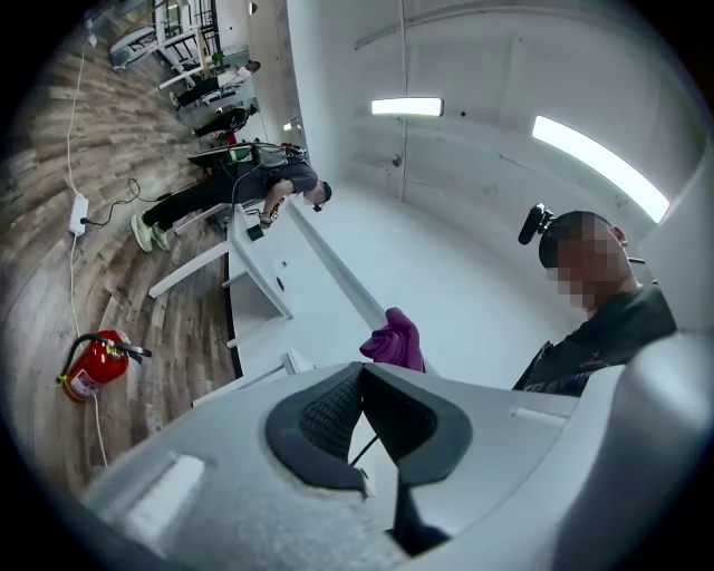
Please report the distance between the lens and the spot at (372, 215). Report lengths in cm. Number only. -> 235.1
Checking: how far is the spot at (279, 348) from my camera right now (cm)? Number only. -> 134.2
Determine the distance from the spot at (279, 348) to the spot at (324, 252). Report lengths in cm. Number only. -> 124.8
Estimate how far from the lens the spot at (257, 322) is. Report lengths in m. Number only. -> 1.509
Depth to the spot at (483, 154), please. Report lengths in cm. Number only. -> 140.0
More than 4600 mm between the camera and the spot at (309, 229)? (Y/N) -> N
